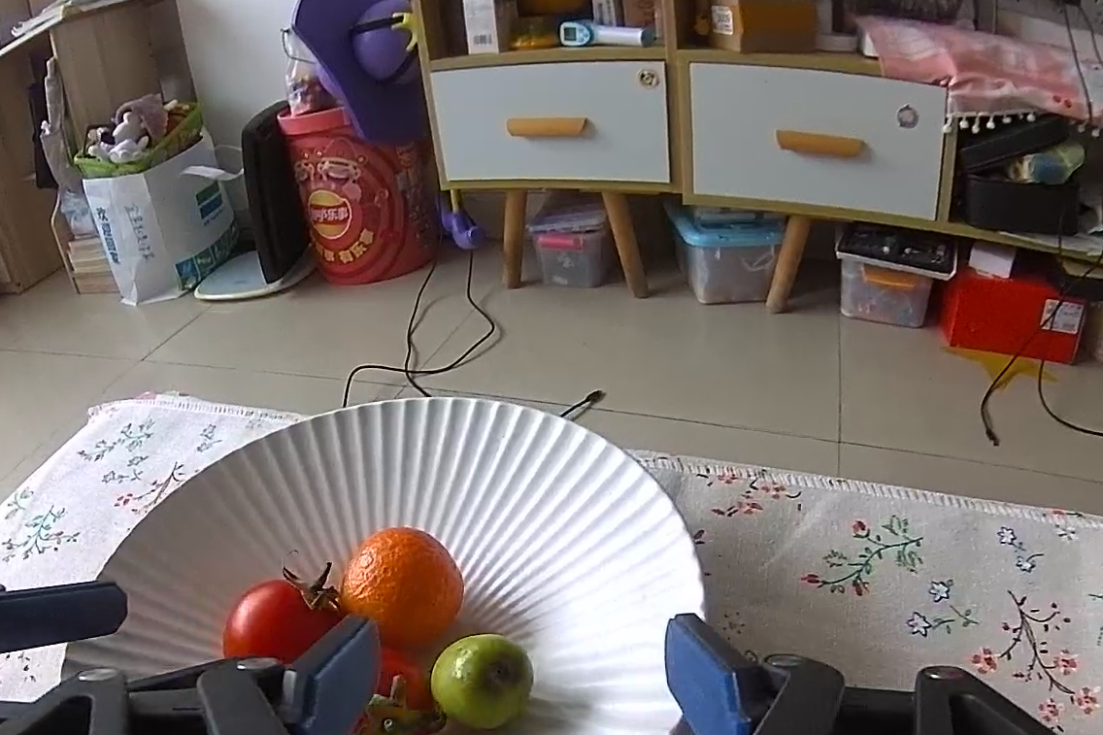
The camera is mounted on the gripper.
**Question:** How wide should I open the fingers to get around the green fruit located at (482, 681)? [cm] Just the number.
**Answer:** 2.8

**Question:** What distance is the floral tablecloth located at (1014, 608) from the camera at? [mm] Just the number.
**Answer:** 217

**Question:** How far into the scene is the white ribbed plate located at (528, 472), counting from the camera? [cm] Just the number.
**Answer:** 26.0

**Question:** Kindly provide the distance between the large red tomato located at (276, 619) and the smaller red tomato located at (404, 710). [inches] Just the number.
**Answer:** 2.0

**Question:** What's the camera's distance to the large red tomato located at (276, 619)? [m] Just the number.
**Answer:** 0.204

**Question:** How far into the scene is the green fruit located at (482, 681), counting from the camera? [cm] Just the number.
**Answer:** 18.3

